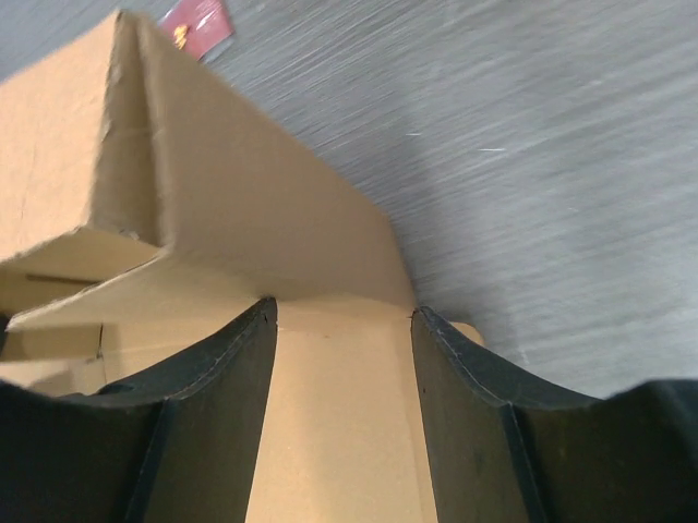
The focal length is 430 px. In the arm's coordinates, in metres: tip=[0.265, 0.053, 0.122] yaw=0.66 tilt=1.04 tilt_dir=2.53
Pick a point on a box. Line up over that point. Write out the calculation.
Box: pixel (160, 206)
Going straight down, the gripper lands at: (429, 309)
Gap right in the image ≈ -0.012 m
Gap up in the image ≈ 0.024 m
Image right, in the arm's axes = (cos(yaw), sin(yaw)) = (cos(0.66), sin(0.66)) = (0.790, 0.613)
Image up, in the arm's axes = (-sin(yaw), cos(yaw)) = (-0.613, 0.790)
Move = gap right × image right + gap up × image up = -0.012 × (0.790, 0.613) + 0.024 × (-0.613, 0.790) = (-0.024, 0.012) m
New position = tip + move = (0.265, 0.053) + (-0.024, 0.012) = (0.241, 0.065) m
Distance to move = √((-0.024)² + 0.012²) = 0.027 m
Already lined up (within 0.02 m)? 0.027 ≥ 0.02, so no
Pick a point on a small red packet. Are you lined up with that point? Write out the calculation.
Small red packet: pixel (197, 24)
Going straight down, the gripper lands at: (429, 309)
Gap right in the image ≈ -0.183 m
Gap up in the image ≈ 0.223 m
Image right, in the arm's axes = (cos(yaw), sin(yaw)) = (cos(0.66), sin(0.66)) = (0.790, 0.613)
Image up, in the arm's axes = (-sin(yaw), cos(yaw)) = (-0.613, 0.790)
Move = gap right × image right + gap up × image up = -0.183 × (0.790, 0.613) + 0.223 × (-0.613, 0.790) = (-0.281, 0.064) m
New position = tip + move = (0.265, 0.053) + (-0.281, 0.064) = (-0.016, 0.117) m
Distance to move = √((-0.281)² + 0.064²) = 0.288 m
Lined up (within 0.02 m)? 0.288 ≥ 0.02, so no
